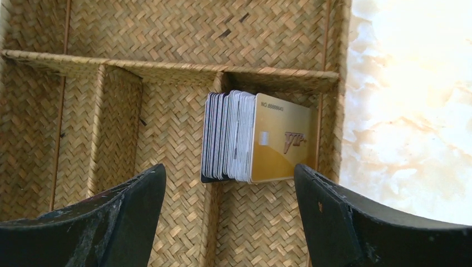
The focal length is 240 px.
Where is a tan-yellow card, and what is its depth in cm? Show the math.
Pixel: (284, 127)
Endpoints: (281, 179), (287, 101)
Apparent size = √((287 − 281)² + (179 − 101)²) = 78 px
Physical size ≈ 5.6 cm
Depth = focal length × physical size ÷ apparent size = 240 × 5.6 ÷ 78 = 17.2 cm
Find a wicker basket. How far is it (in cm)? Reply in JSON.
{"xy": [241, 44], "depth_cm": 22.0}
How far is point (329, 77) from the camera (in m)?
0.154
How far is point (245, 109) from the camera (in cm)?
15.0
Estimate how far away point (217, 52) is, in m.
0.222
